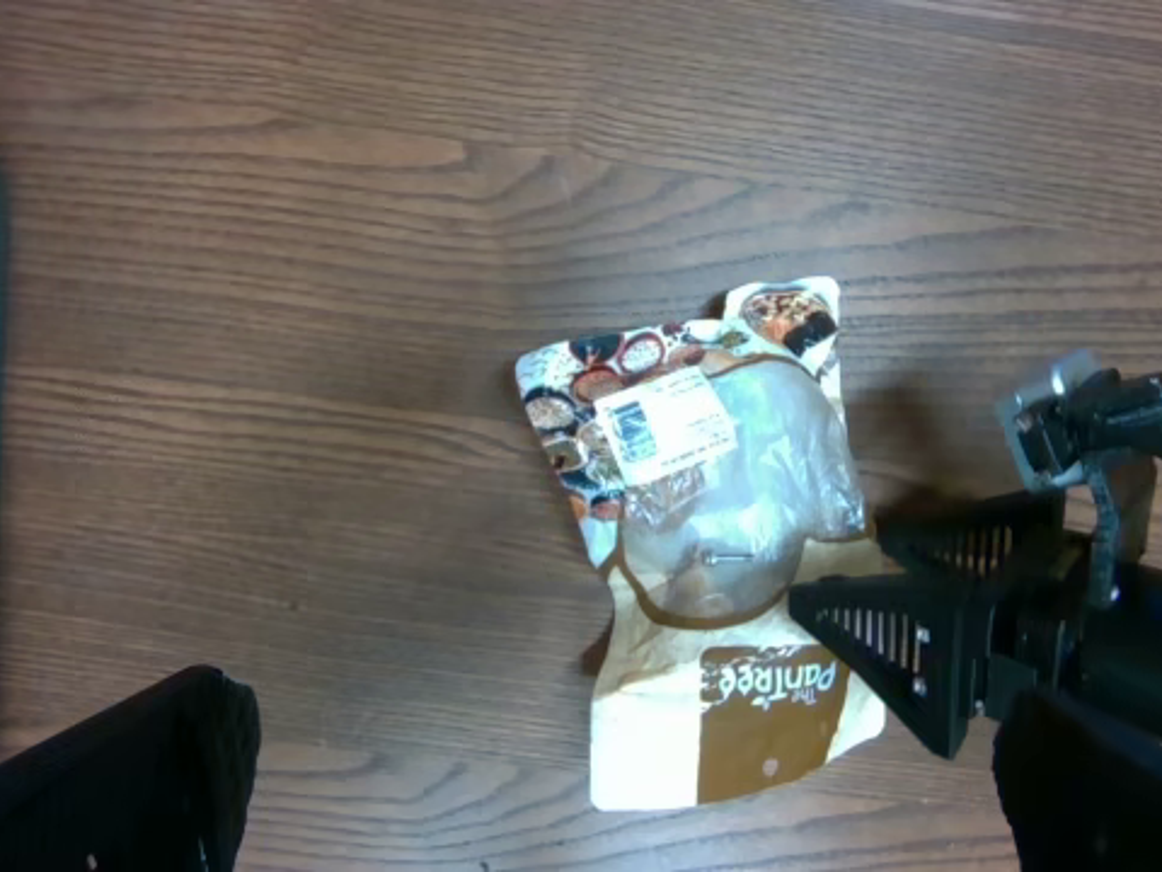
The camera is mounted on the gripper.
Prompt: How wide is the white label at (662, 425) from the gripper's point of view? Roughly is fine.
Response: 2 inches

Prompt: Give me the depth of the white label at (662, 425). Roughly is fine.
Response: 12 inches

